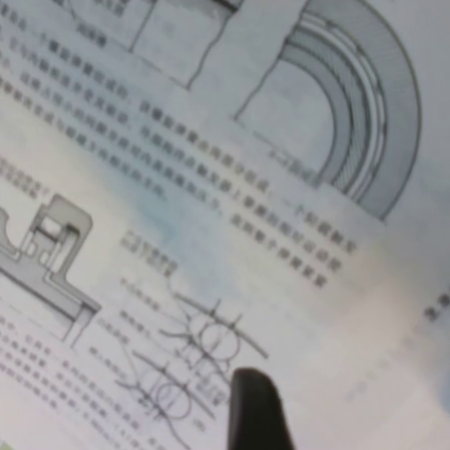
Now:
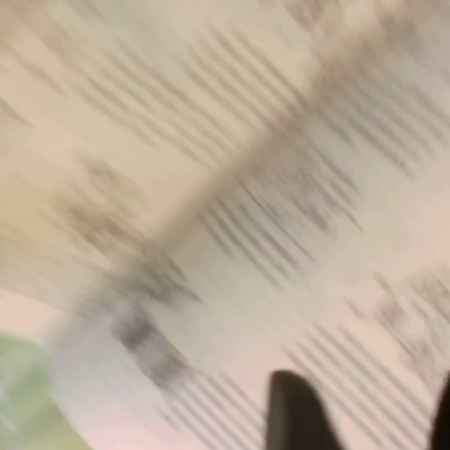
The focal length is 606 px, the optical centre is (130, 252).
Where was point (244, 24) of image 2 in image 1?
out of view
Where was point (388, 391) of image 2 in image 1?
[189, 183]
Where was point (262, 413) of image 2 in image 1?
on the gripper
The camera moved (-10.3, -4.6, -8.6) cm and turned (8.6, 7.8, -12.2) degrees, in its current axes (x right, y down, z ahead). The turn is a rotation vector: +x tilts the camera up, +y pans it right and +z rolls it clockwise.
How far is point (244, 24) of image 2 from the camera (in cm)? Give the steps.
Match in image 1: out of view, so can't triangulate
Depth by eye ≈ 26.2 cm
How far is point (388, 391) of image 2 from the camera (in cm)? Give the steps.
Match in image 1: (189, 183)
Lens distortion: small
Corrected for the turn = (189, 183) rotated by (-8.6, -7.8, 12.2) degrees = (110, 279)
Shift in x = 110 - 388 = -278 px
Pixels from centre = 110 - 130 = -20 px
Depth = (focal length * move right - pixels from centre * move ahead) / shift = (606 * (-10.3) - (-20) * (-8.6)) / (-278) = (-6241.8 - 172) / (-278) = -6413.8 / (-278) = 23.1 cm
